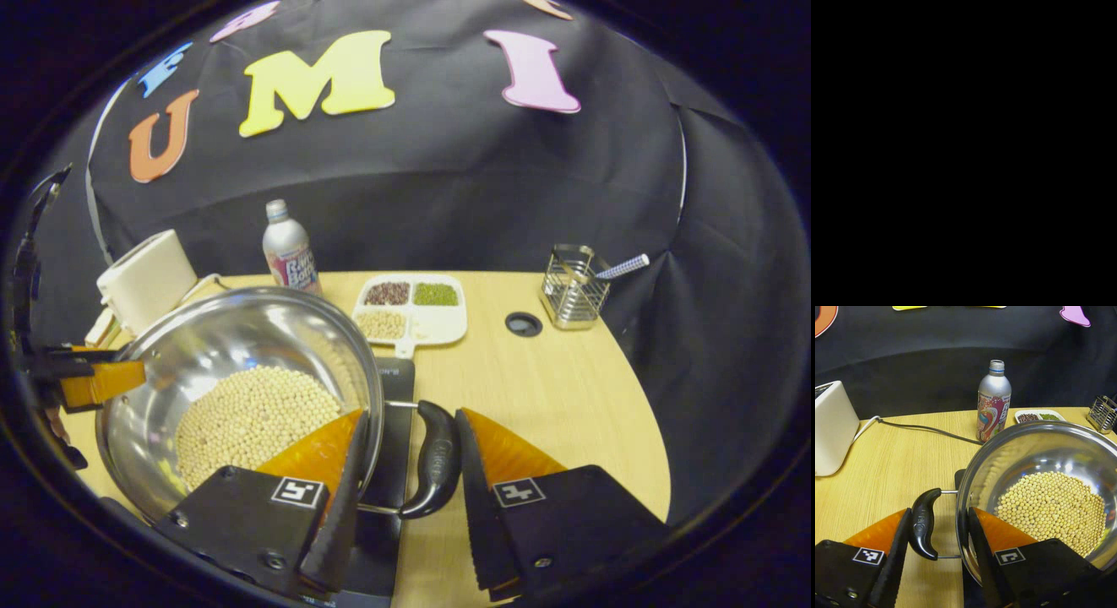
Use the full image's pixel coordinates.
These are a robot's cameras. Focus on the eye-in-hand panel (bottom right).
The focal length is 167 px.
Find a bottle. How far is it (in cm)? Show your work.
Pixel: (993, 400)
Edge pixels: (977, 400), (1010, 402)
Size in the image = √((1010 − 977)² + (402 − 400)²) = 33 px
Real size ≈ 5.6 cm
Distance = focal length × real size ÷ size in the image = 167 × 5.6 ÷ 33 = 28.3 cm
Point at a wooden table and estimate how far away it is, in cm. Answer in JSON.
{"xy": [873, 478], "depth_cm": 28.8}
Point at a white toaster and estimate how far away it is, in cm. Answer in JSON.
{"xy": [818, 426], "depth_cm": 24.4}
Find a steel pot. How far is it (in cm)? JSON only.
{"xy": [1051, 478], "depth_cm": 19.5}
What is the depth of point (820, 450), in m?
0.250
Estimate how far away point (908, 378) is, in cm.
48.2
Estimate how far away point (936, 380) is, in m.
0.500
